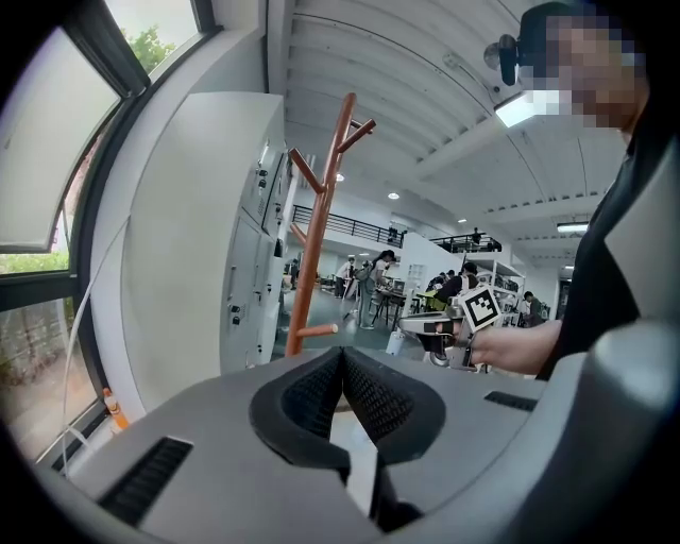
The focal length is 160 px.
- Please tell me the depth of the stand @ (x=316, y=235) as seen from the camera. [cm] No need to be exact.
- 30 cm
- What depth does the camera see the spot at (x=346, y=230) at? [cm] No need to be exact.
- 482 cm
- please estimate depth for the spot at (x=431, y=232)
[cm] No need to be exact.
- 480 cm
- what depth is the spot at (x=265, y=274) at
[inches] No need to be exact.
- 38 in
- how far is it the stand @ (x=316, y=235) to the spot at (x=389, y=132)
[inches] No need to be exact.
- 80 in
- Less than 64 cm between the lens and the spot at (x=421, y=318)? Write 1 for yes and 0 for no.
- 1
